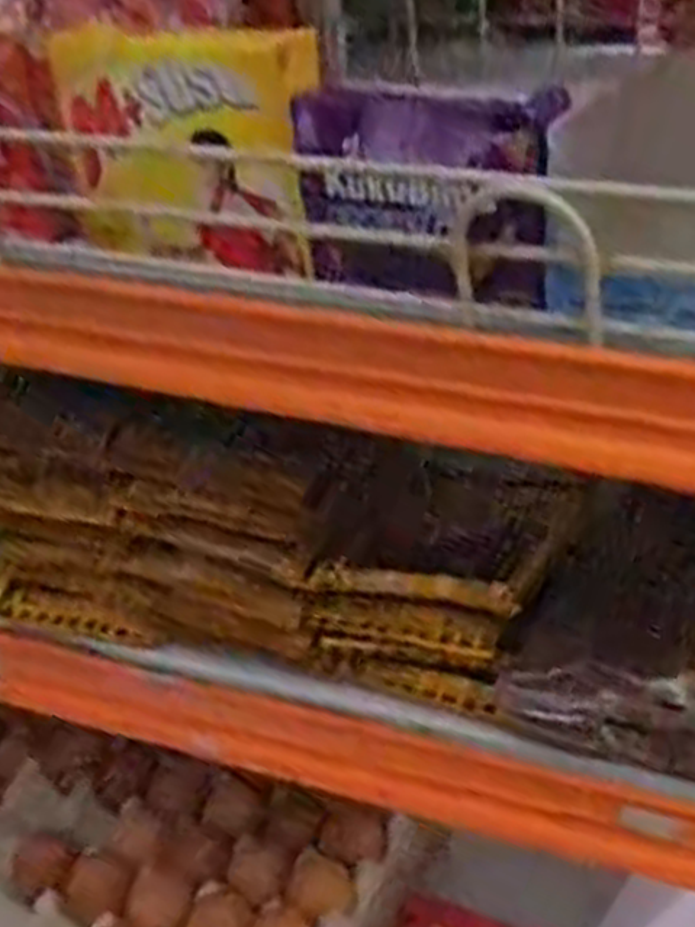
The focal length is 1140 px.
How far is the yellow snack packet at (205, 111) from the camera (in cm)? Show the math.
Edge pixels: (51, 78), (320, 78)
Actual size ≈ 9.1 cm
Size in the image = 320 - 51 = 269 px
Distance from the camera = focal length · actual size / size in the image = 1140 · 9.1 / 269 = 38.6 cm
